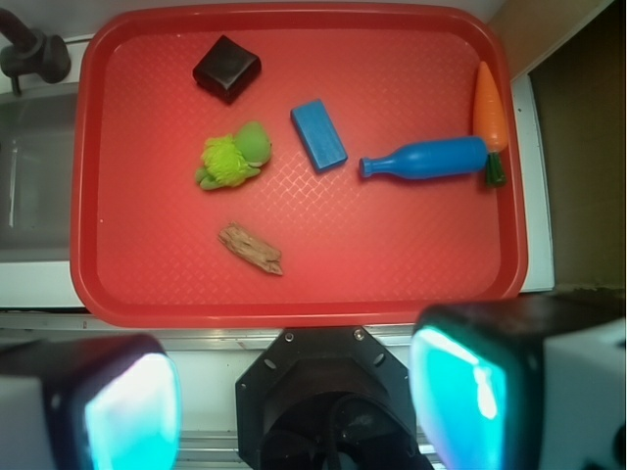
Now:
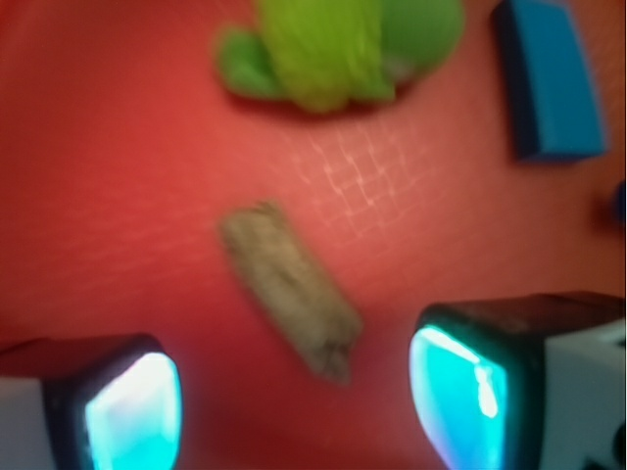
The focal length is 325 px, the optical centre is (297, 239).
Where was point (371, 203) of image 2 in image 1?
[269, 209]
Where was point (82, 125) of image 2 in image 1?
[154, 220]
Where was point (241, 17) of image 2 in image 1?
[198, 159]
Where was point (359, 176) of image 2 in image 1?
[261, 202]
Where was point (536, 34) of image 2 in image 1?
[303, 125]
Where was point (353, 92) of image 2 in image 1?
[245, 176]
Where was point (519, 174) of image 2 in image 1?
[321, 176]
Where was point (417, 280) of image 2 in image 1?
[296, 230]
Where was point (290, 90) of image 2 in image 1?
[224, 184]
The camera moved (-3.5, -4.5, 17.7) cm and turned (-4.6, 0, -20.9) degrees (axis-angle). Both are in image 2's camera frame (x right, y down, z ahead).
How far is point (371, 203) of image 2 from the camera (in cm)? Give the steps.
Match in image 1: (269, 209)
Lens distortion: small
Without the rotation = (269, 209) rotated by (4.6, 0, 20.9) degrees = (286, 175)
Shift in x = 286 - 371 = -85 px
Pixels from centre = 286 - 297 = -11 px
Depth = (focal length * move right - pixels from centre * move ahead) / shift = (325 * (-3.5) - (-11) * 17.7) / (-85) = (-1137.5 - (-194.7)) / (-85) = -942.8 / (-85) = 11.1 cm
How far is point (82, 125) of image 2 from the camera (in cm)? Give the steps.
Match in image 1: (154, 220)
Lens distortion: too large to triangulate
Depth by eye ~ 10.8 cm
